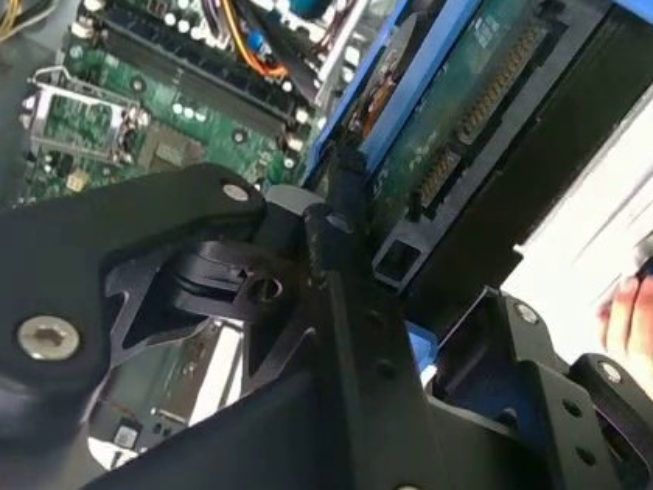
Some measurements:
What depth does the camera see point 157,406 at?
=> 0.433 metres
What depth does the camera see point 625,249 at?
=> 0.472 metres
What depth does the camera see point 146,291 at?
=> 0.103 metres
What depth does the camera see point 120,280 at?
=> 0.091 metres
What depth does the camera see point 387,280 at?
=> 0.126 metres
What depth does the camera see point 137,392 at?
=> 0.433 metres
